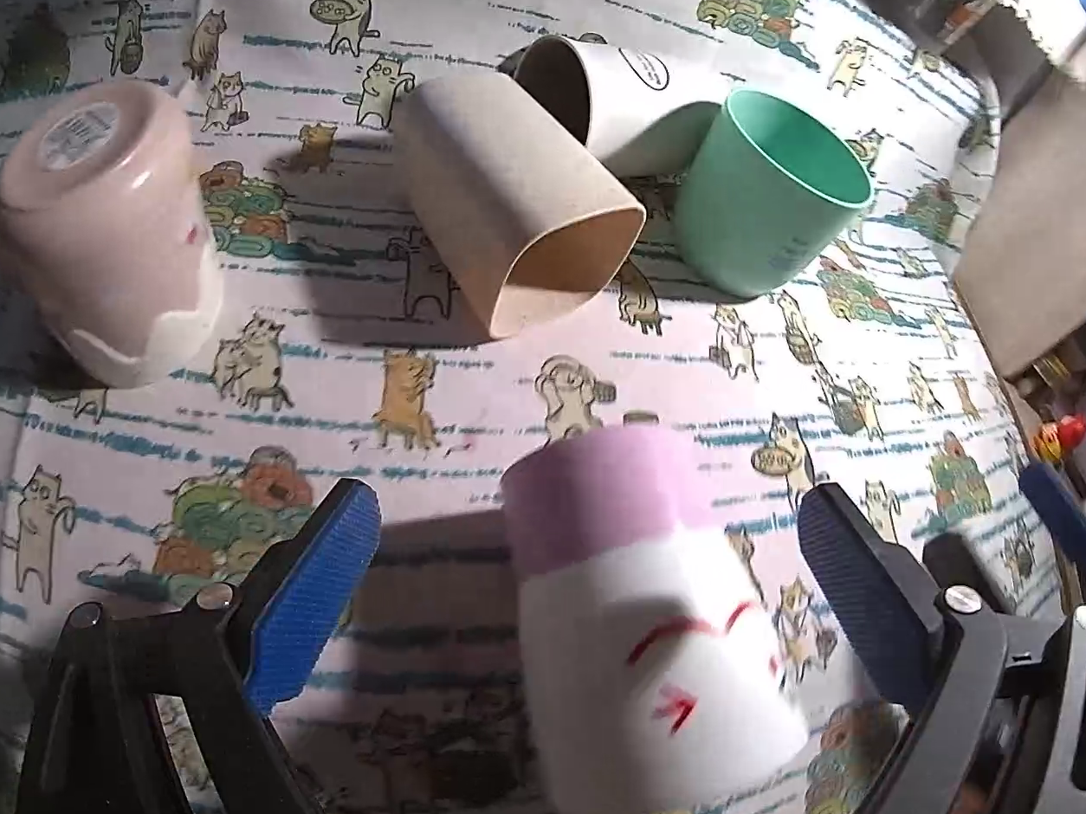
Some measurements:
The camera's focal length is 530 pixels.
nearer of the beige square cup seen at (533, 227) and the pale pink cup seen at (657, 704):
pale pink cup
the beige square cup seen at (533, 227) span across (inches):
3
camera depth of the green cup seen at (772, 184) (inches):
9
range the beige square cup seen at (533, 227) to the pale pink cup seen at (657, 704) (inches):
6
